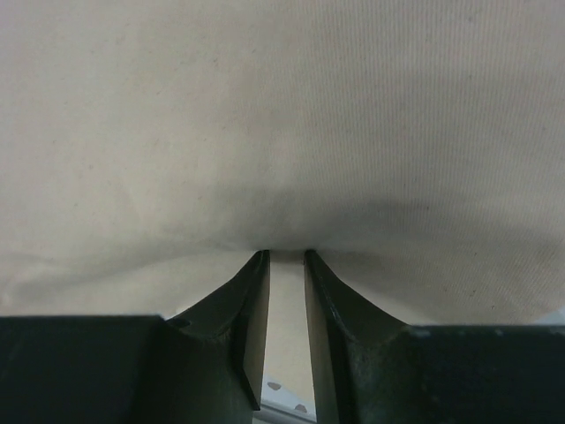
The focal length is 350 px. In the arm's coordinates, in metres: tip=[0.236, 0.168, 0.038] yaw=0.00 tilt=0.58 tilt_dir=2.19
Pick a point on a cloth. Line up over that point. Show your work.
Cloth: at (181, 137)
Where the gripper would land: (295, 247)
Error right in the image ~ -0.052 m
Error up in the image ~ 0.047 m
Image right, in the arm's axes = (cos(yaw), sin(yaw)) = (cos(0.00), sin(0.00)) = (1.000, 0.000)
Image up, in the arm's axes = (-sin(yaw), cos(yaw)) = (0.000, 1.000)
Move = error right * image right + error up * image up = -0.052 * (1.000, 0.000) + 0.047 * (0.000, 1.000) = (-0.052, 0.047) m
Goal = tip + move = (0.236, 0.168) + (-0.052, 0.047) = (0.184, 0.215) m
Length of the move = sqrt((-0.052)**2 + 0.047**2) = 0.070 m
Already lined up (within 0.02 m)? 0.070 >= 0.02, so no
